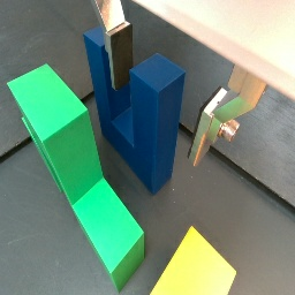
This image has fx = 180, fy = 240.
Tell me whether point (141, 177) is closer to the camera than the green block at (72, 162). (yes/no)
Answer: no
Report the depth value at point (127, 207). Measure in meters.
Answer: Point (127, 207) sits about 0.188 meters away.
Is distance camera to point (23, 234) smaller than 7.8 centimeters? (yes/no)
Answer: no
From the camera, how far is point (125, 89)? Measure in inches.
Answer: Approximately 7.8 inches.
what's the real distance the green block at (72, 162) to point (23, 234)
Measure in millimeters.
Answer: I'd say 103 millimeters.
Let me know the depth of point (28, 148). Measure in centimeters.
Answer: It's about 23.0 centimeters away.
